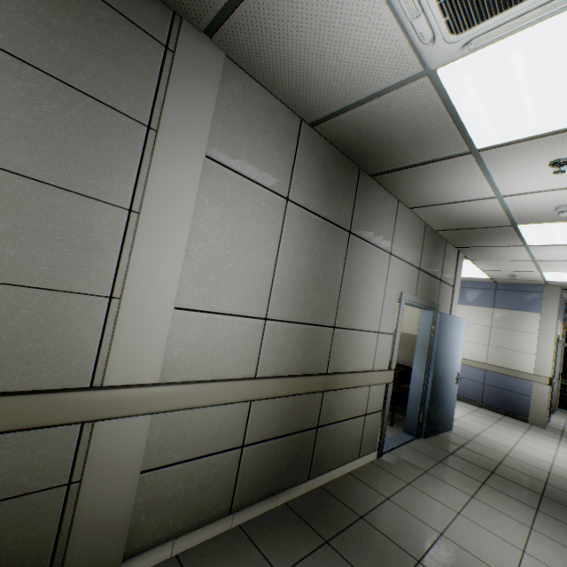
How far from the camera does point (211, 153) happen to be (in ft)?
6.14

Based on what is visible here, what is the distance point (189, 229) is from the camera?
1773 millimetres

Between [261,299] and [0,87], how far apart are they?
5.74ft

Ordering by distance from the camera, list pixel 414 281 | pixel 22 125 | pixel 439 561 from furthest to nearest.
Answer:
pixel 414 281 → pixel 439 561 → pixel 22 125

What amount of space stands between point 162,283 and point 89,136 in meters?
0.82

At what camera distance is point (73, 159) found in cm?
138

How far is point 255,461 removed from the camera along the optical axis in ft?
7.57

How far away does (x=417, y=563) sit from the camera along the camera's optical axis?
2.14m

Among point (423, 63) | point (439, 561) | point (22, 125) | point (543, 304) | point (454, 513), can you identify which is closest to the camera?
point (22, 125)

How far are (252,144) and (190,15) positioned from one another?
75 cm

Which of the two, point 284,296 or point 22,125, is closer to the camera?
point 22,125

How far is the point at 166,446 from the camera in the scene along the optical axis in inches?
70.8

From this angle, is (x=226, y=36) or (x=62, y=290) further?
(x=226, y=36)

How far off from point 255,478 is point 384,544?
115 centimetres

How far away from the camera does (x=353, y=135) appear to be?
2.46 meters

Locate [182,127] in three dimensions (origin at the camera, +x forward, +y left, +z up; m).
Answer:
(1.70, 0.61, 0.94)

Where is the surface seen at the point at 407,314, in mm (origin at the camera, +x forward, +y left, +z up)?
(5824, -2557, -646)

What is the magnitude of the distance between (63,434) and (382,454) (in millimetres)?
3655

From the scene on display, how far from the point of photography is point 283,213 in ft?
7.66

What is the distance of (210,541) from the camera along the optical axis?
201 cm

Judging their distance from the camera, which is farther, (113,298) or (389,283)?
(389,283)

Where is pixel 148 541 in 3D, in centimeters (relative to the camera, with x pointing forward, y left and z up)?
(176, 84, -161)

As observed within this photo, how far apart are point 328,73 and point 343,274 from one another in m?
1.71
